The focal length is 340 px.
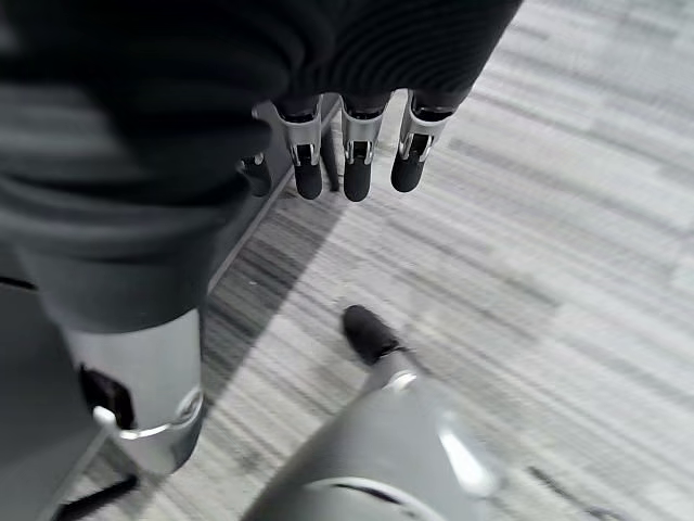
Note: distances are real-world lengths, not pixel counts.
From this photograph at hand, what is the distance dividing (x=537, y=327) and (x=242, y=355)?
20.97 inches

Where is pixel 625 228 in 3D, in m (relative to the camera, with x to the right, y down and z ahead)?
(0.525, -0.087, 0.616)

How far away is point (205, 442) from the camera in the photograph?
62.9 cm

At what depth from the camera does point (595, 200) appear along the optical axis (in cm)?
63.6

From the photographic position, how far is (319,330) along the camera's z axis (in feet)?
2.136

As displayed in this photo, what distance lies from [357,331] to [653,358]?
48.0 centimetres

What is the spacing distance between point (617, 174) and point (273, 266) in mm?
674

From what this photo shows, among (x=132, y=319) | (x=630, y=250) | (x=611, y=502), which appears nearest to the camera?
(x=132, y=319)

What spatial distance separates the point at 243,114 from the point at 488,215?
0.680m

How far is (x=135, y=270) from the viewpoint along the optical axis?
61mm

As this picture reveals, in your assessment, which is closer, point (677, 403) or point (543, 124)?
point (677, 403)

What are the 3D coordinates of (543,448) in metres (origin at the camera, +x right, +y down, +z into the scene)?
(0.340, 0.272, 0.552)

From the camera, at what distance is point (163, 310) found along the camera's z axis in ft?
0.225

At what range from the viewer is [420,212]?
68.3 cm

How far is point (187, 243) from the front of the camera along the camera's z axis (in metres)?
0.065

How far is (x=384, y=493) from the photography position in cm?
17.5

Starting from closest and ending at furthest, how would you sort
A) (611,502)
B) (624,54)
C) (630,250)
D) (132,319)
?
(132,319) → (611,502) → (630,250) → (624,54)

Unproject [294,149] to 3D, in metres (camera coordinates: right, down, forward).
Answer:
(-0.017, -0.059, 0.160)

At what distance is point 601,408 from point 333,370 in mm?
436

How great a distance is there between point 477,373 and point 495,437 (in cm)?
10.1

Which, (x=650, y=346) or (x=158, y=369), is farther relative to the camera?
(x=650, y=346)

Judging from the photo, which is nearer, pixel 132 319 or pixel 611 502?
pixel 132 319

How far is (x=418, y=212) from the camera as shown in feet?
2.243
